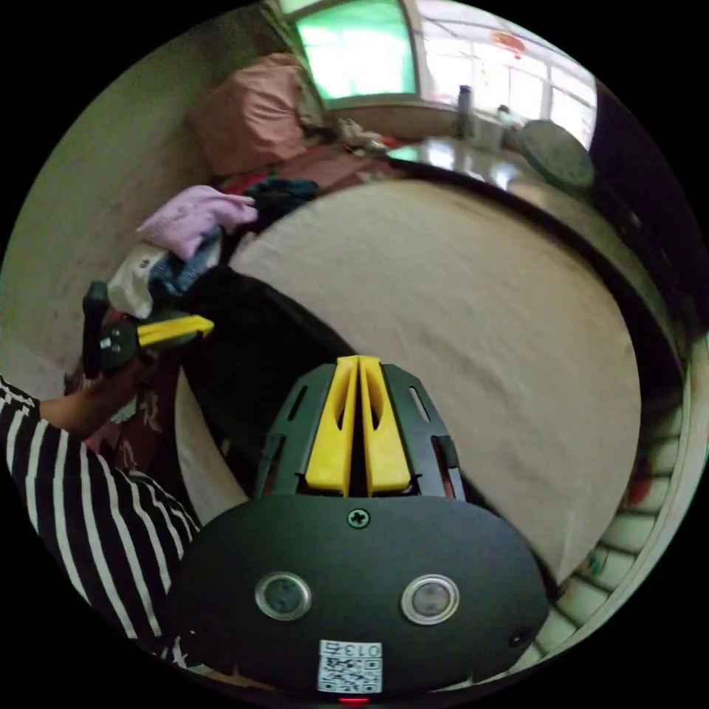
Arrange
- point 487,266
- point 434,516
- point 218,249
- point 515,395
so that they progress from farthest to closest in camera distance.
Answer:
point 218,249
point 487,266
point 515,395
point 434,516

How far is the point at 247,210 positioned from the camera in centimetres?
45.6

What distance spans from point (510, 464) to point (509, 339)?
19.0 cm

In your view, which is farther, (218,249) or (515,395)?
(218,249)

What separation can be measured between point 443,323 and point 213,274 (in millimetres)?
469

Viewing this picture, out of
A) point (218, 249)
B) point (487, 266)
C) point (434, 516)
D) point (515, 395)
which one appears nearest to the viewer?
point (434, 516)

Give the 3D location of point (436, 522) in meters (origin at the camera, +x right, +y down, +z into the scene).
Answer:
(0.021, 0.043, 0.042)

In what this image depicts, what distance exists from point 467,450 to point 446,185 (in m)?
0.660

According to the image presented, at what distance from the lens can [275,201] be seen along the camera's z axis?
50.4cm

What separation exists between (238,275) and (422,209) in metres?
0.445

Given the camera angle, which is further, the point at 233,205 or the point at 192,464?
the point at 233,205

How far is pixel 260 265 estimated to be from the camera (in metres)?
0.422

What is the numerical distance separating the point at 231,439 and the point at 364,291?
1.082 feet

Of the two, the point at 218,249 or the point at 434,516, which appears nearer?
the point at 434,516

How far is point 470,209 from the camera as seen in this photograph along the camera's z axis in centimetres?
38.4

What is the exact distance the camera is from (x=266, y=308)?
0.338m

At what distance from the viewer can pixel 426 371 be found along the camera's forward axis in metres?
0.284

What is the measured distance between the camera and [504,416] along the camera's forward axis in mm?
242

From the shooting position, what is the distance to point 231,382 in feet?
1.026

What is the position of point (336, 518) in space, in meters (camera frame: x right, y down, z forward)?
(-0.005, 0.041, 0.044)

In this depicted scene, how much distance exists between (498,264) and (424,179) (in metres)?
0.386

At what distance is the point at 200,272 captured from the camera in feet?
1.345

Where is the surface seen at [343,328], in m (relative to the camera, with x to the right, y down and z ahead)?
(-0.020, -0.051, 0.328)
